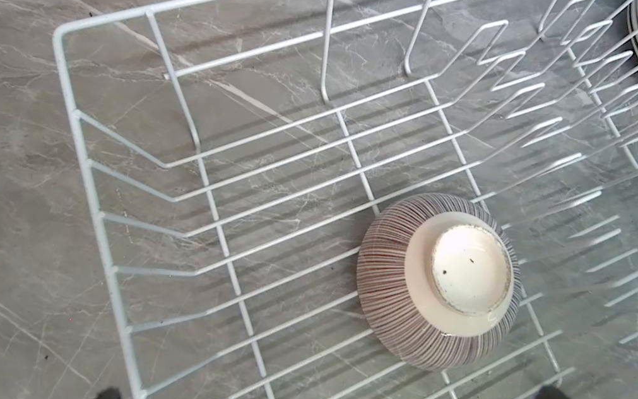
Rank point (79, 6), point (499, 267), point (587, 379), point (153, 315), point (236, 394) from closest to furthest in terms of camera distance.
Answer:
point (499, 267) < point (236, 394) < point (153, 315) < point (587, 379) < point (79, 6)

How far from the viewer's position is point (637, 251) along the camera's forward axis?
35.4 centimetres

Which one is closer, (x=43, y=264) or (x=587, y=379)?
(x=43, y=264)

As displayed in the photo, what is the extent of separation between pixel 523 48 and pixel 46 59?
41.8 centimetres

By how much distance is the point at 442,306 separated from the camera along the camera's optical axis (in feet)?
0.811

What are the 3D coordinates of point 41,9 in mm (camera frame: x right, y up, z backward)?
(-229, 148, -350)

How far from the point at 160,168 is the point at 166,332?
112mm

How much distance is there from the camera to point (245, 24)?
1.208ft

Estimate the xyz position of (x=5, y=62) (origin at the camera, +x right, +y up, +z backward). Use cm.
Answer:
(-24.5, 10.2, -33.6)

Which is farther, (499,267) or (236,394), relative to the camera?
(236,394)

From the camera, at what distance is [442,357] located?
0.259 m

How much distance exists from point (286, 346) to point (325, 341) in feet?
0.091

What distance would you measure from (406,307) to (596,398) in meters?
0.188

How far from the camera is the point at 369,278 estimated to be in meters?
0.268

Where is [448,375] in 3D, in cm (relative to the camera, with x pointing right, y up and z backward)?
(9.5, -11.9, -31.3)

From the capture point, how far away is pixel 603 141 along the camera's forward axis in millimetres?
378

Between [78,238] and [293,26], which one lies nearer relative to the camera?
[78,238]

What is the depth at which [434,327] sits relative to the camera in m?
0.250

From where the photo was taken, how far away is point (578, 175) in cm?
36.6

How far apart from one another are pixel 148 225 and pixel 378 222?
6.49 inches

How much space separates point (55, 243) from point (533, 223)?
1.202ft

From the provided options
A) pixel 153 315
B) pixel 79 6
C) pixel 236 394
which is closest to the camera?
pixel 236 394

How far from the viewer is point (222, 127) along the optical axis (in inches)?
13.48
